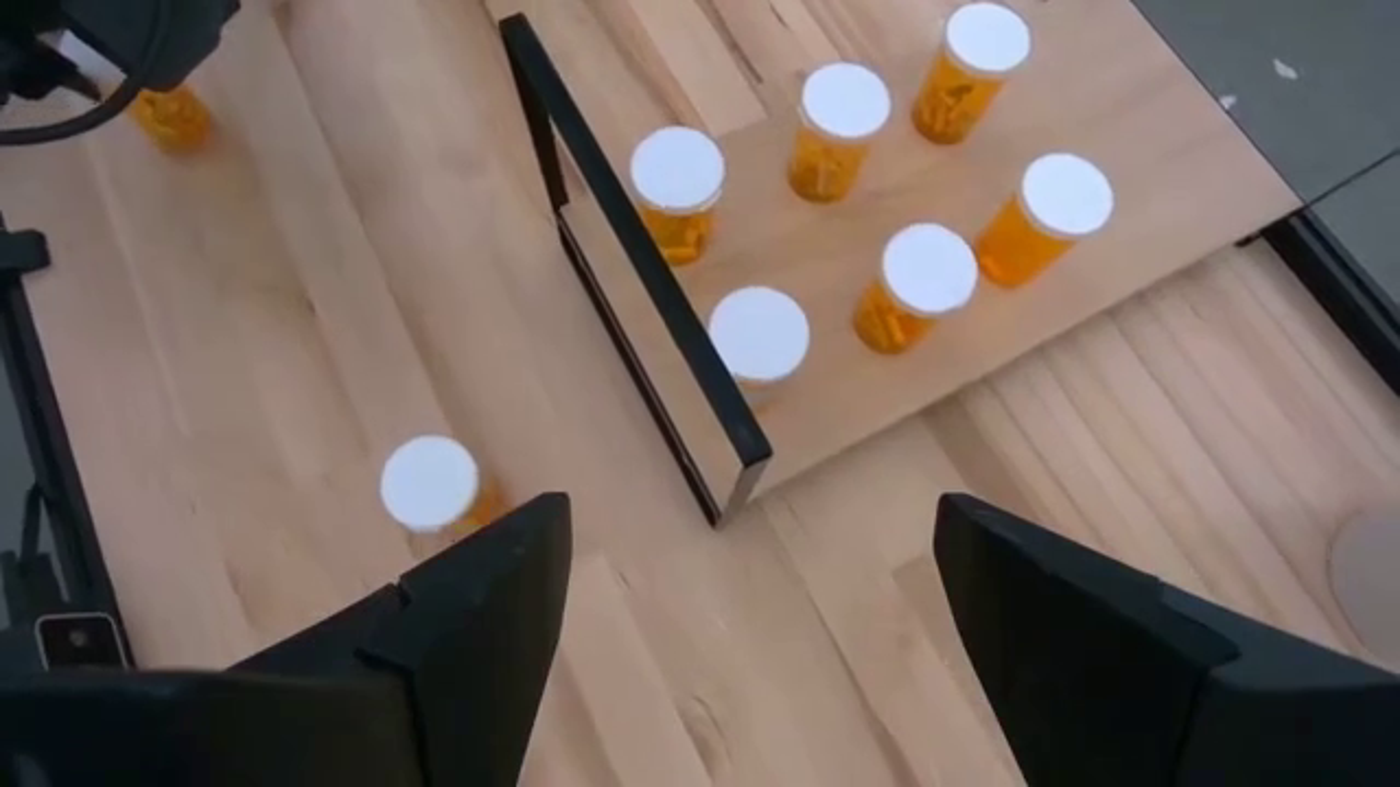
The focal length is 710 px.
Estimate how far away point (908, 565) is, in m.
0.40
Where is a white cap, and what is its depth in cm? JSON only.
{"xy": [760, 335], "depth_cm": 31.9}
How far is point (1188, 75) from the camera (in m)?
0.45
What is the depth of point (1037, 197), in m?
0.35
